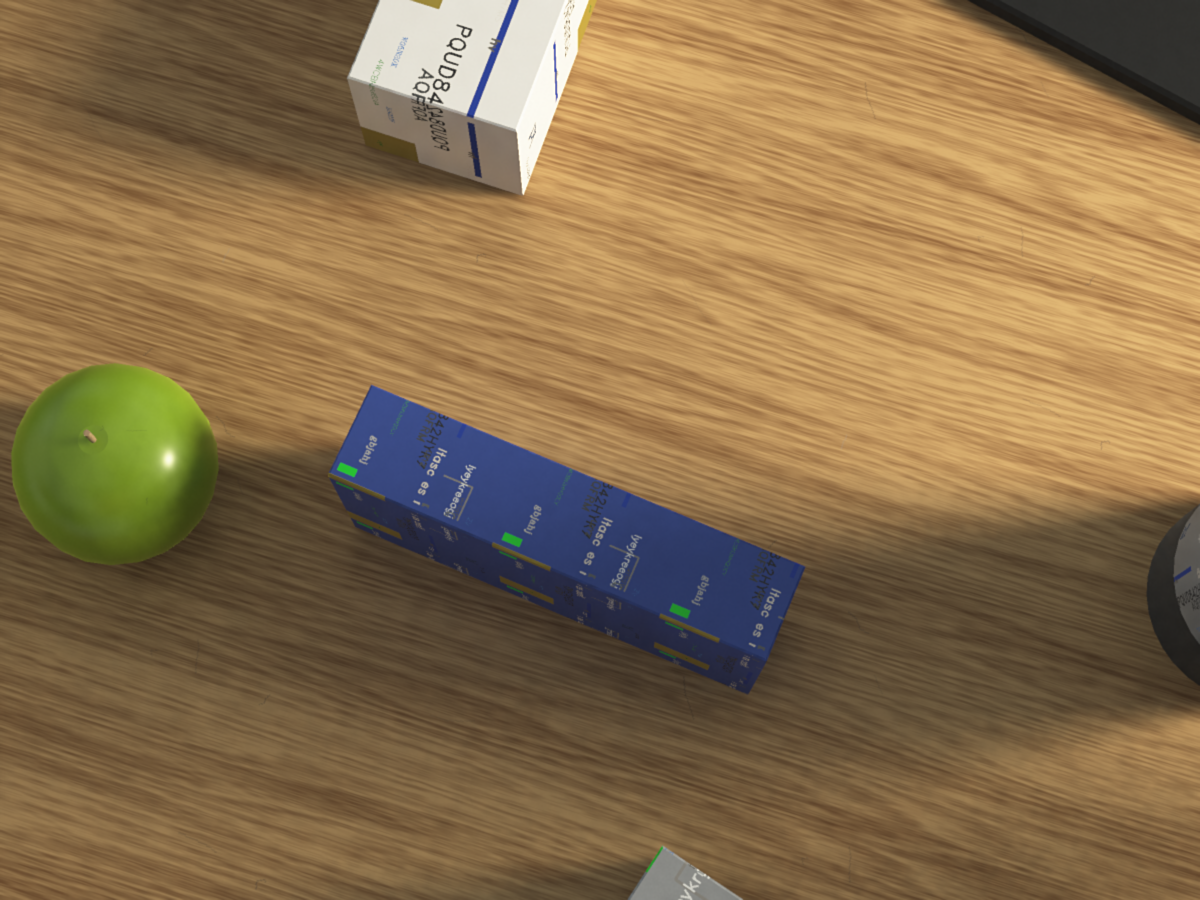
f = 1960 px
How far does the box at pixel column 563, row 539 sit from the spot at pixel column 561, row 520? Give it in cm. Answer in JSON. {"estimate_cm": 0.7}
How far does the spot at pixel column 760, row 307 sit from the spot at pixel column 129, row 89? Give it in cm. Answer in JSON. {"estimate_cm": 29.8}
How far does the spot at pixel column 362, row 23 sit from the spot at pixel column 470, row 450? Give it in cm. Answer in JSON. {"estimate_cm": 24.8}
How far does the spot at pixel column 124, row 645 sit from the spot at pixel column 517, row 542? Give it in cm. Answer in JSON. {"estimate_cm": 19.1}
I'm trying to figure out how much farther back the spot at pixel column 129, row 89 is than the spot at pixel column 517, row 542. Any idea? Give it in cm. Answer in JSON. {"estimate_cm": 14.5}
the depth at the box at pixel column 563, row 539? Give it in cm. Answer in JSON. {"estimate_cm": 73.1}
